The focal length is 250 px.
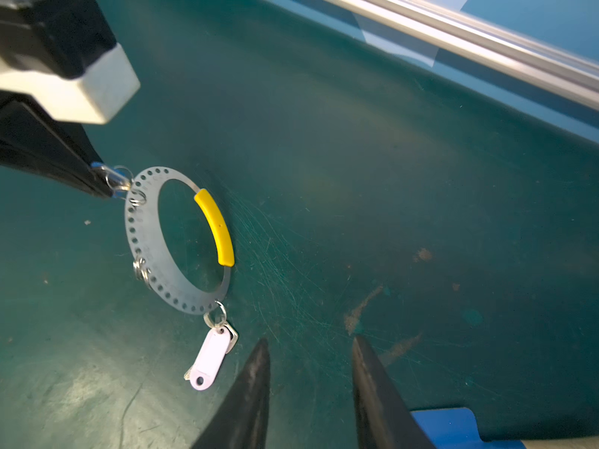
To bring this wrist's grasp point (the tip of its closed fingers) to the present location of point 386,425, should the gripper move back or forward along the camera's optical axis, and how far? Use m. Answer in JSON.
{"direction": "back", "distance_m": 0.035}

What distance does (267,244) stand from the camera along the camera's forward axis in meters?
0.279

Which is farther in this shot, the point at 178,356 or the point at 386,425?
the point at 178,356

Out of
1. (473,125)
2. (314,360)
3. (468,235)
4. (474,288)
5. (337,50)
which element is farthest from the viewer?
(337,50)

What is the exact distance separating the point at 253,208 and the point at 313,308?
124 mm

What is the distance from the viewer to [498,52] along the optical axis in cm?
31.6

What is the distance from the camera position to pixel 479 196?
1.004 feet

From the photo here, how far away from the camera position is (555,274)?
10.69 inches

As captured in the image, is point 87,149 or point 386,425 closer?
point 386,425

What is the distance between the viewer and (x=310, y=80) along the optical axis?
14.85 inches

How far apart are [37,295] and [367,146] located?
39.2 centimetres

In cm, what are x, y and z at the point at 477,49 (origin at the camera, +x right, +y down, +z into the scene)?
(24.1, -22.2, 32.5)

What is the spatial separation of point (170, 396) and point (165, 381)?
12 millimetres

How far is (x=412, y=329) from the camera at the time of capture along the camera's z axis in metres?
0.249

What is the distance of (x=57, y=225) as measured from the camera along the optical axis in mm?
284

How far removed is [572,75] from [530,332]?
0.290 m

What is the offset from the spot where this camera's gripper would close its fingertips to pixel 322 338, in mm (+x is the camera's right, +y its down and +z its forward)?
(20, 55, 148)

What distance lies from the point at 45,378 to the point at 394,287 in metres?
0.328

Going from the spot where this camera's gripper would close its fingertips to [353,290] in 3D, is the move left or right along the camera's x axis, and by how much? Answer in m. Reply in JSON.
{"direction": "right", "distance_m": 0.054}

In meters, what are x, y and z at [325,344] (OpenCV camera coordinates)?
(0.025, 0.105, 0.243)

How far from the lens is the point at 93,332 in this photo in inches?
9.64

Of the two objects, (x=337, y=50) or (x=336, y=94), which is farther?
(x=337, y=50)

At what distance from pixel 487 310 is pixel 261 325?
0.746 ft

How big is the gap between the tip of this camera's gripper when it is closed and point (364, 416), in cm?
2.6

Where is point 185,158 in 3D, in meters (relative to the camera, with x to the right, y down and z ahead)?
(-0.144, -0.080, 0.319)

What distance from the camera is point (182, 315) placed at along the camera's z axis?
0.251 metres

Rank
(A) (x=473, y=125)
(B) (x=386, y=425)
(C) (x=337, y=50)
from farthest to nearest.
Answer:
1. (C) (x=337, y=50)
2. (A) (x=473, y=125)
3. (B) (x=386, y=425)
